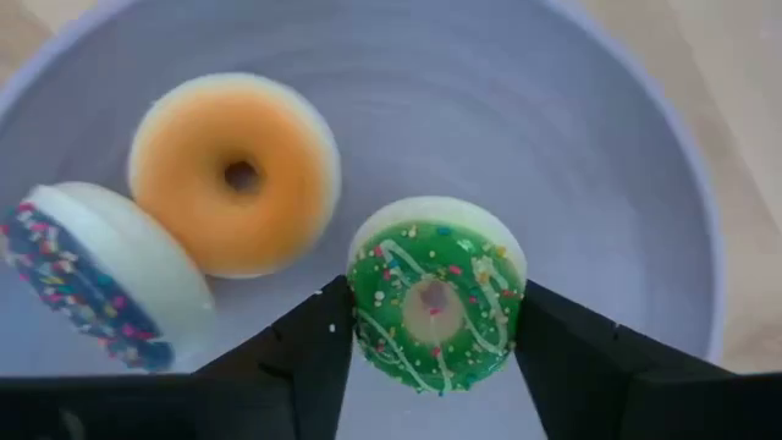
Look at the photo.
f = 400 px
Going straight to the green donut located at <435, 279> from the orange-iced donut located at <235, 160>, does the wrist move toward the image's right or left side?
right

An arrow in the image starts at the orange-iced donut located at <235, 160> and ends at the green donut located at <435, 279>. Ignoring vertical movement, which way does it point, right or left?
right

A curtain is raised over the photo from its bottom edge. Which of the green donut located at <435, 279> or the orange-iced donut located at <235, 160> gets covered first?
the green donut

